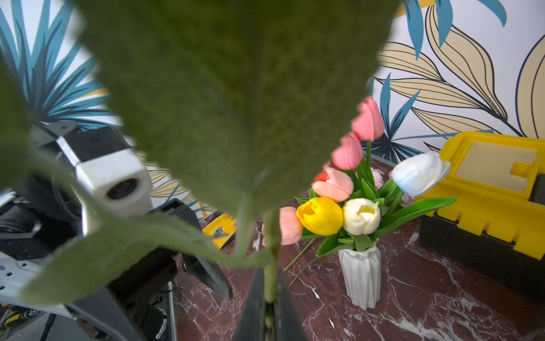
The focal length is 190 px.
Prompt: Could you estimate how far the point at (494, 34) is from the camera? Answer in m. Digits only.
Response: 0.323

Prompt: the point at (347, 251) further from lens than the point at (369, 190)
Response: yes

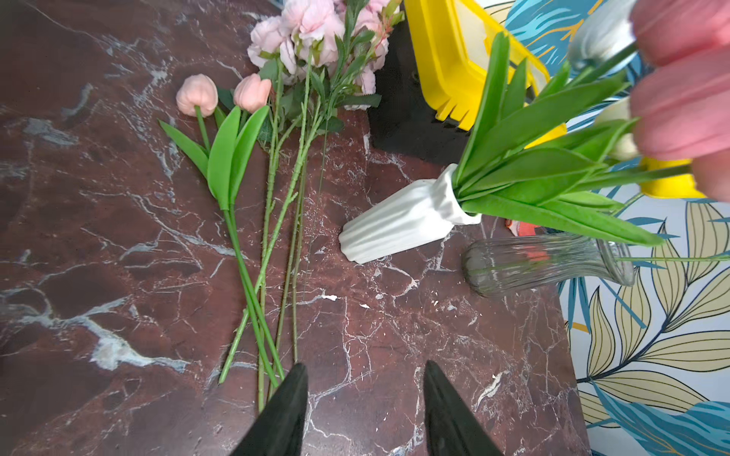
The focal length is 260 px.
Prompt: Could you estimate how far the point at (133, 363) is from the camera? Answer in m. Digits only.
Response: 0.212

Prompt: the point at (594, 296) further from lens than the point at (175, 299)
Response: yes

